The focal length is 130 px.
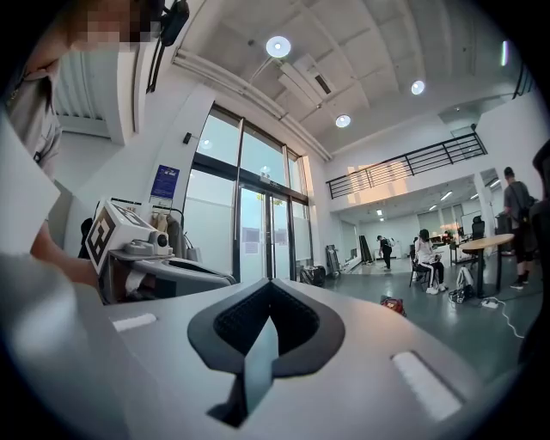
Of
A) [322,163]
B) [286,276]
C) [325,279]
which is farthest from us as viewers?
[322,163]

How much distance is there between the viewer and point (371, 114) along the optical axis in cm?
361.5

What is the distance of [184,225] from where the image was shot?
1810 millimetres

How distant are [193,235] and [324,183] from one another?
486.6cm

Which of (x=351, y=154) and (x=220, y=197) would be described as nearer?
(x=220, y=197)

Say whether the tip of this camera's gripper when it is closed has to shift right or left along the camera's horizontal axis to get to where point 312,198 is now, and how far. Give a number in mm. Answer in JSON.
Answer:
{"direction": "right", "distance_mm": 1348}

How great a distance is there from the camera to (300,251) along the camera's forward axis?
3.626 m

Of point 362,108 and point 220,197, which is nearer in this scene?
point 220,197

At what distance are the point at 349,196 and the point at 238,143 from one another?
4096 millimetres

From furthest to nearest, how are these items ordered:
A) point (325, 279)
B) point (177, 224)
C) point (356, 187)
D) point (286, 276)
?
1. point (356, 187)
2. point (325, 279)
3. point (286, 276)
4. point (177, 224)

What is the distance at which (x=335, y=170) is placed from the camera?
5039 mm

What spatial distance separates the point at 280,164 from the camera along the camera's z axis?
389.6 centimetres

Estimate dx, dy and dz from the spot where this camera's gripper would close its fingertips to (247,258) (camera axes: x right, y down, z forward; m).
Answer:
(-0.477, 0.810, 2.355)

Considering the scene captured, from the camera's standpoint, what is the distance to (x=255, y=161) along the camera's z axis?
124.41 inches

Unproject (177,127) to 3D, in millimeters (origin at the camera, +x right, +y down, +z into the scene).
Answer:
(-1559, -1430, 1605)

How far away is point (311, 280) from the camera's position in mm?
2999

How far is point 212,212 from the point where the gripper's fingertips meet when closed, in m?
2.317

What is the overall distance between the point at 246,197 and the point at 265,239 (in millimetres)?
1021

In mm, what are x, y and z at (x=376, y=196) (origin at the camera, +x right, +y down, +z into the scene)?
(3497, -611, 3638)

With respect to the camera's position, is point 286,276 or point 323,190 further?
point 323,190

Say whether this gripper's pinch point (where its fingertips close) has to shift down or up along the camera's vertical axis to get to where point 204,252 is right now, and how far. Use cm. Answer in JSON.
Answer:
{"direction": "down", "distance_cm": 56.7}

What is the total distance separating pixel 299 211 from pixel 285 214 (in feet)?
2.230

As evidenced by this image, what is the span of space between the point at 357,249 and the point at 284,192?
290.84 inches

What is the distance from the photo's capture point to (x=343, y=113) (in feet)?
13.601

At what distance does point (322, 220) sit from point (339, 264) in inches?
67.95

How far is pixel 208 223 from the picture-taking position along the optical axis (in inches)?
82.07

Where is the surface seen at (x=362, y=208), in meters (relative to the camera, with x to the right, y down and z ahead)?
(3.711, -0.256, 4.734)
